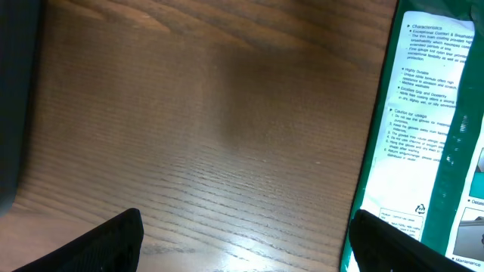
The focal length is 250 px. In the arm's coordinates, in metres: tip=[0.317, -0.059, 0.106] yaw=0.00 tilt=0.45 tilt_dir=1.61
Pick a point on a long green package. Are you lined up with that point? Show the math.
Long green package: pixel (420, 188)
Where the gripper would land: (245, 175)
Gap right in the picture ≈ 0.137 m
Gap up in the picture ≈ -0.006 m
Picture right, in the arm's axes = (cos(yaw), sin(yaw)) = (cos(0.00), sin(0.00)) = (1.000, 0.000)
Picture up, in the arm's axes = (-sin(yaw), cos(yaw)) = (0.000, 1.000)
Move = gap right × picture right + gap up × picture up = 0.137 × (1.000, 0.000) + (-0.006) × (0.000, 1.000) = (0.137, -0.006) m
Target = tip + move = (0.317, -0.059) + (0.137, -0.006) = (0.454, -0.065) m
Length of the move = √(0.137² + (-0.006)²) = 0.137 m
Lined up (within 0.02 m)? 0.137 ≥ 0.02, so no
